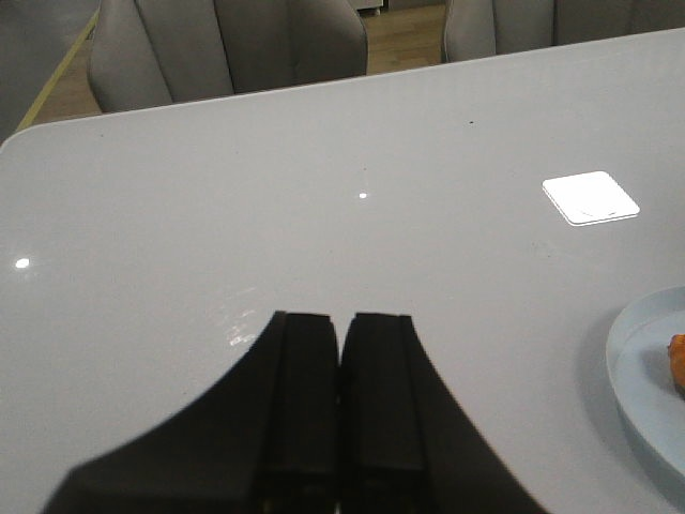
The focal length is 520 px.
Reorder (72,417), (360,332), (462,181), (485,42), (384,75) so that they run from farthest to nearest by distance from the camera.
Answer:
(485,42)
(384,75)
(462,181)
(72,417)
(360,332)

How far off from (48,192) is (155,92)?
1.203 ft

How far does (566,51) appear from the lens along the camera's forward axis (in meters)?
0.811

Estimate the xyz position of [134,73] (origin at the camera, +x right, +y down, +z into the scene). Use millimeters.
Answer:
(-357, -273, 901)

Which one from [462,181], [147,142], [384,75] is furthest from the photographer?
[384,75]

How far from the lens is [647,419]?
1.159ft

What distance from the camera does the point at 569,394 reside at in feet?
1.224

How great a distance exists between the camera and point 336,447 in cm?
7.5

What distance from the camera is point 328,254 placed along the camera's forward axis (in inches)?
19.95

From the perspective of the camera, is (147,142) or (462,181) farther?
(147,142)

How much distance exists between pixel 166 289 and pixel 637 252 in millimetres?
429

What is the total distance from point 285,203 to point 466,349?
262 millimetres

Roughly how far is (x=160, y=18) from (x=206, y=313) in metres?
0.671

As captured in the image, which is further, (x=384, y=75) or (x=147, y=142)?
(x=384, y=75)

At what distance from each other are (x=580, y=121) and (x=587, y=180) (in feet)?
0.420

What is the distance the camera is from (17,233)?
57.5 cm

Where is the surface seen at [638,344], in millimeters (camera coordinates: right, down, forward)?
(222, 83, 398)

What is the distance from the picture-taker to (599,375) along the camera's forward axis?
0.383 metres

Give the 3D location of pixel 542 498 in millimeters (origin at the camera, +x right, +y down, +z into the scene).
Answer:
(121, 161, 323)

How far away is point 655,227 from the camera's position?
19.48 inches

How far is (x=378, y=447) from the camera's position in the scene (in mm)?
74

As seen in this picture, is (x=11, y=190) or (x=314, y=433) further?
(x=11, y=190)

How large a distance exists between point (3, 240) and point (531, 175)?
57.5 centimetres
